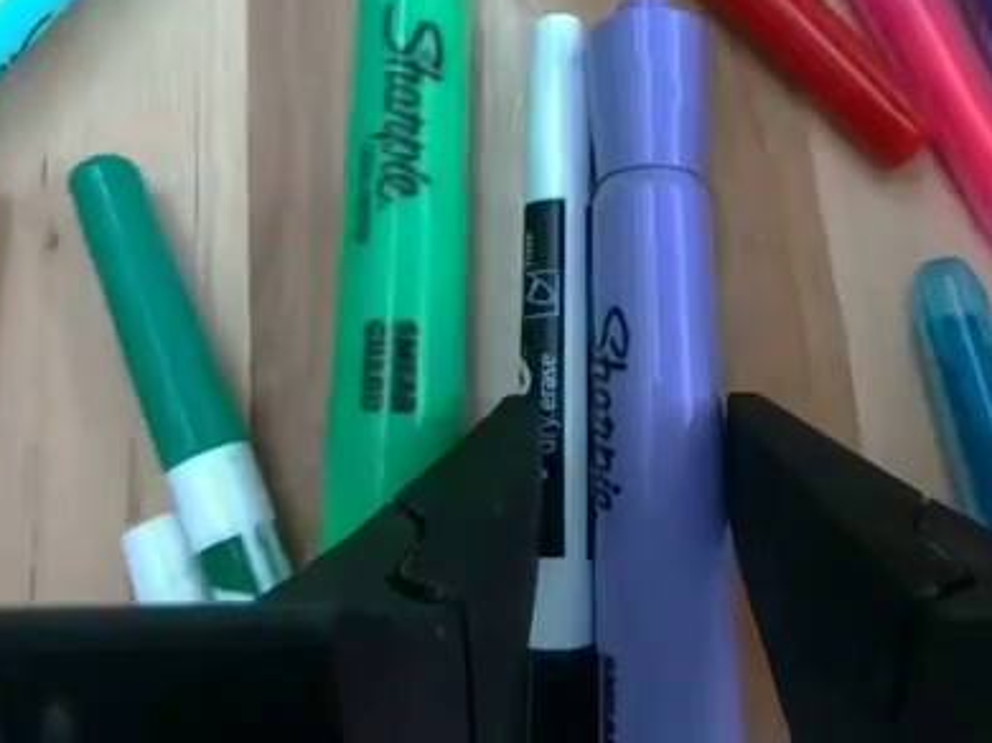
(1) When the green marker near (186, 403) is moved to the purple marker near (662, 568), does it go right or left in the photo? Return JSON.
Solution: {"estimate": "right"}
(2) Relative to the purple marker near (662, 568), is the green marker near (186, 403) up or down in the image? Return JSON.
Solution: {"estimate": "up"}
